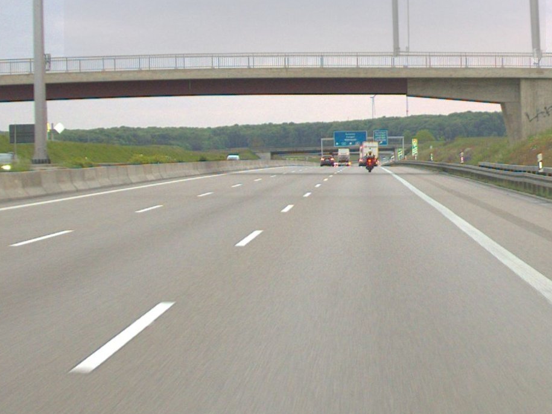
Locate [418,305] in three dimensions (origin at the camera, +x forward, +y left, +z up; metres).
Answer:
(19.77, -1.37, -0.94)

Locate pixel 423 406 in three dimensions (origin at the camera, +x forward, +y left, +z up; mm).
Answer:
(12306, -880, -1180)

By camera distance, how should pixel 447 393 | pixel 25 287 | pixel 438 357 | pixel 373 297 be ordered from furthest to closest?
1. pixel 25 287
2. pixel 373 297
3. pixel 438 357
4. pixel 447 393

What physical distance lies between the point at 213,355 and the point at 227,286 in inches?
284

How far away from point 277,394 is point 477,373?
69.9 inches

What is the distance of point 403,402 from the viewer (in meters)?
12.4

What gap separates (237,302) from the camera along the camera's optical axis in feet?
66.9

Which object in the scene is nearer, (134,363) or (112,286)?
(134,363)

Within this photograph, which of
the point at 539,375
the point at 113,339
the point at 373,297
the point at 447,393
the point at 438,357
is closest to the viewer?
the point at 447,393

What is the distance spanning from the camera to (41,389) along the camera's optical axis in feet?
43.1

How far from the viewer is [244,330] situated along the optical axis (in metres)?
17.3

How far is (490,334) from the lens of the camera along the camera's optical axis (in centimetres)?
1693

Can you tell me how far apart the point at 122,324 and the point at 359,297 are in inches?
140

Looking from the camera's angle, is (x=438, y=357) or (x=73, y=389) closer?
(x=73, y=389)

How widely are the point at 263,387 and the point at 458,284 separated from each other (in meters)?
9.76

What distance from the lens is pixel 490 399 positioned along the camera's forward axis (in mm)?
12657

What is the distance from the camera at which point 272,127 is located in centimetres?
7378

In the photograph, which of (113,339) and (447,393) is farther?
(113,339)

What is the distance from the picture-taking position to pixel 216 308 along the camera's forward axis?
64.0ft

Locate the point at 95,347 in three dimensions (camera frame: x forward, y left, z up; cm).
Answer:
(1597, 138, -107)

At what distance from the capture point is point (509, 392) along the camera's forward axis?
1288 cm

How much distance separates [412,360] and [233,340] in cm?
209

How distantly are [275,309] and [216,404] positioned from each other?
7162 mm
